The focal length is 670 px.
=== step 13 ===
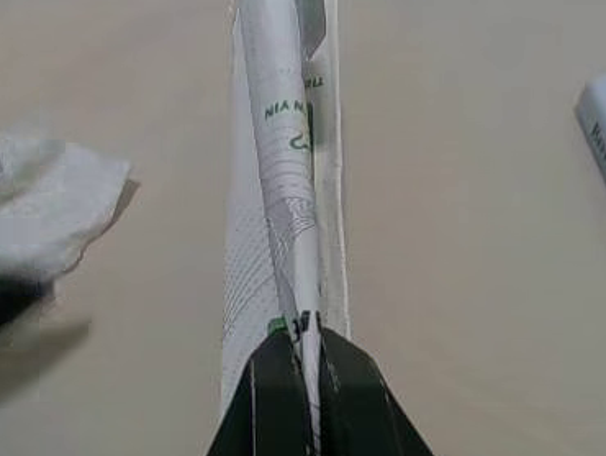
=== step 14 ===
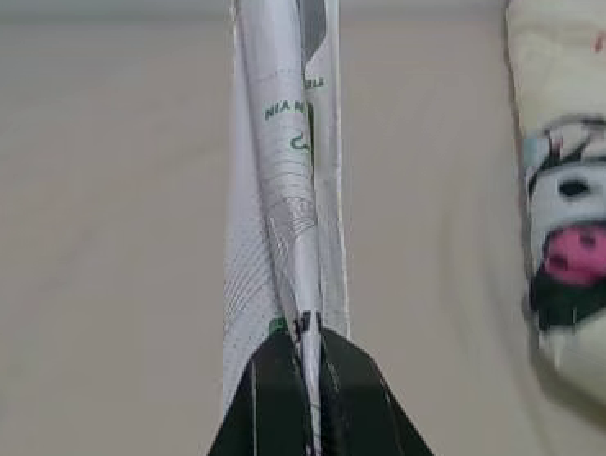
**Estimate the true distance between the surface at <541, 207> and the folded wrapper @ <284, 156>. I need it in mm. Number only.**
377

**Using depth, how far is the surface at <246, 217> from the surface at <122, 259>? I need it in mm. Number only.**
390

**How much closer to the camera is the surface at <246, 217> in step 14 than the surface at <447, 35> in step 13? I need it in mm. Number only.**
114

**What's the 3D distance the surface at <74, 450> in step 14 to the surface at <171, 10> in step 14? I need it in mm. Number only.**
687

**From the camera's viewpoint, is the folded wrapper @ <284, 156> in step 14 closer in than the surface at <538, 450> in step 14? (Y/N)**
Y

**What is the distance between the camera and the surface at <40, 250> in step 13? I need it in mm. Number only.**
198

